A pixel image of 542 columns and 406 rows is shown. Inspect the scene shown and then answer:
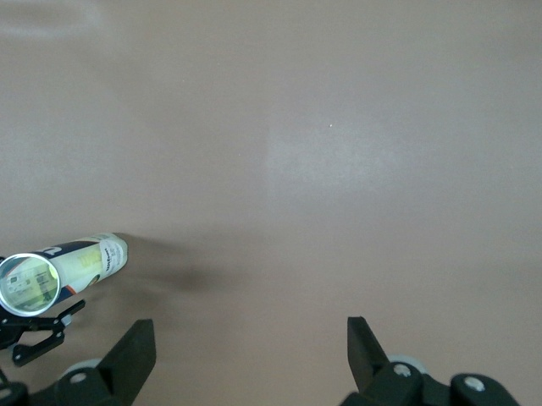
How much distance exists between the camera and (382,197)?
587 millimetres

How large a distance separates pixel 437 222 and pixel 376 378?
55.4 centimetres

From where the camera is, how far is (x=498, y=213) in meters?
0.59

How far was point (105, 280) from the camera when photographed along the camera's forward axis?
23.19 inches

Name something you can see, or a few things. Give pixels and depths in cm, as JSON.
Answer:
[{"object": "can", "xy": [68, 270], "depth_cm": 39.9}]

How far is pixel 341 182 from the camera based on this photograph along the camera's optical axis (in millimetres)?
585

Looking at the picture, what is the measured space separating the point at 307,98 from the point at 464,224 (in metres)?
0.36

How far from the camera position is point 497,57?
57.5 cm

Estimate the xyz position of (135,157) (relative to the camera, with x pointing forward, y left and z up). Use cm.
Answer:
(57.9, 24.5, 8.3)

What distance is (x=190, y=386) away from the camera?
60.0cm

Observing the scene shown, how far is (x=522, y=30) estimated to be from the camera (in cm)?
57.4

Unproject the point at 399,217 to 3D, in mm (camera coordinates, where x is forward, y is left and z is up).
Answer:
(588, -227, -24)

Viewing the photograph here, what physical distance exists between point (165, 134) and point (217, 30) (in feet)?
0.66

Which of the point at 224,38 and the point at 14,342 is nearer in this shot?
the point at 14,342

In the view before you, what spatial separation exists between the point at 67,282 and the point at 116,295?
20.9 cm

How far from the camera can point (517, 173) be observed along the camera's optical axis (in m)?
0.58

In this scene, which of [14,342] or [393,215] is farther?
[393,215]

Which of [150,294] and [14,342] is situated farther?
[150,294]
